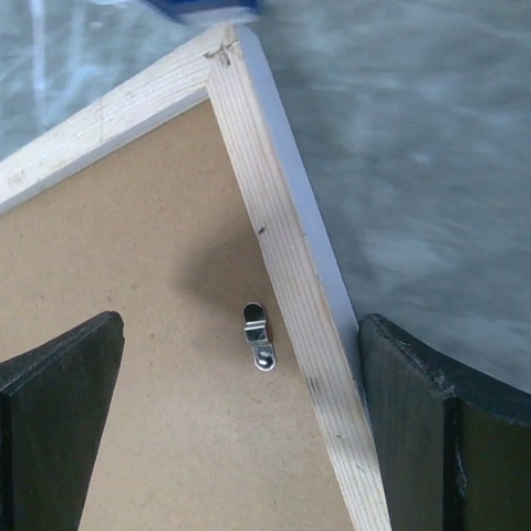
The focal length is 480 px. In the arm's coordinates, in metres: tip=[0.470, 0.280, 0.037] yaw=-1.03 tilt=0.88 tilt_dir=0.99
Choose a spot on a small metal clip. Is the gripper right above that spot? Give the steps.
Small metal clip: at (253, 312)
Going straight down, the gripper lands at: (252, 318)
Offset right in the image ≈ 0.000 m
Offset up in the image ≈ 0.002 m
Image right, in the arm's axes = (cos(yaw), sin(yaw)) = (cos(-1.03), sin(-1.03)) = (0.515, -0.857)
Image up, in the arm's axes = (-sin(yaw), cos(yaw)) = (0.857, 0.515)
Move = offset right · image right + offset up · image up = 0.000 · (0.515, -0.857) + 0.002 · (0.857, 0.515) = (0.002, 0.001) m
Target = tip + move = (0.470, 0.280) + (0.002, 0.001) = (0.472, 0.281) m
Distance to move = √(0.002² + 0.001²) = 0.002 m
Lined up (within 0.02 m)? 0.002 < 0.02, so yes
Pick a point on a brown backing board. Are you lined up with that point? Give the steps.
Brown backing board: at (126, 243)
Going straight down, the gripper lands at: (252, 318)
Offset right in the image ≈ -0.052 m
Offset up in the image ≈ 0.023 m
Image right, in the arm's axes = (cos(yaw), sin(yaw)) = (cos(-1.03), sin(-1.03)) = (0.515, -0.857)
Image up, in the arm's axes = (-sin(yaw), cos(yaw)) = (0.857, 0.515)
Move = offset right · image right + offset up · image up = -0.052 · (0.515, -0.857) + 0.023 · (0.857, 0.515) = (-0.007, 0.056) m
Target = tip + move = (0.470, 0.280) + (-0.007, 0.056) = (0.463, 0.336) m
Distance to move = √((-0.007)² + 0.056²) = 0.056 m
Lined up (within 0.02 m)? 0.056 ≥ 0.02, so no
